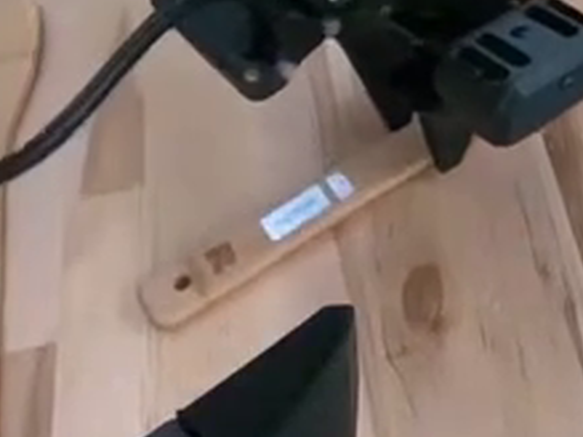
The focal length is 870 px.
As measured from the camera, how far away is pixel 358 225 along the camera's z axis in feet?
1.216

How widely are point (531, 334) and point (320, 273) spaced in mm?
91

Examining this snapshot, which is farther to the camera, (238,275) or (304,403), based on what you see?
(238,275)

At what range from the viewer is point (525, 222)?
34.8 centimetres

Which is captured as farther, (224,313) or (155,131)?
(155,131)

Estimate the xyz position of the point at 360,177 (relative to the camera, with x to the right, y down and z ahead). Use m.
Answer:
(0.032, -0.018, 0.380)

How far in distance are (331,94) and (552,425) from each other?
7.39 inches

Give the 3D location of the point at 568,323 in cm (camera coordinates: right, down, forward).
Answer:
(10.7, 4.1, 32.1)

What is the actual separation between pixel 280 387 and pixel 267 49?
211 mm

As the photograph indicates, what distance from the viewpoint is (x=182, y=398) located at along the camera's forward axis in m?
0.352

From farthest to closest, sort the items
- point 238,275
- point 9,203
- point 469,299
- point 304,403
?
1. point 9,203
2. point 238,275
3. point 469,299
4. point 304,403

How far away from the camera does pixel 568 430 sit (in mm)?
301

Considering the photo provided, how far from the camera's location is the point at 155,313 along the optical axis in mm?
375

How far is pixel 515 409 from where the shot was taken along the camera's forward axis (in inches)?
12.22

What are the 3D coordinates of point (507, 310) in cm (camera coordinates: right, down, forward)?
(8.5, 3.6, 33.1)

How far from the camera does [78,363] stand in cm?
37.4

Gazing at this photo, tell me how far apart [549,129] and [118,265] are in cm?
19.8

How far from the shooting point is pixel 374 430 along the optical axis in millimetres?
322

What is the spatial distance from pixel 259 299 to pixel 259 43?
12.4 cm

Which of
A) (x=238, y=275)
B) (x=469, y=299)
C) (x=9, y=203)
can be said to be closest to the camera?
(x=469, y=299)

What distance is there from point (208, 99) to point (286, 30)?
159 millimetres

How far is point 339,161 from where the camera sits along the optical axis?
1.282 ft

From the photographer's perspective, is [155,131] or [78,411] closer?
[78,411]
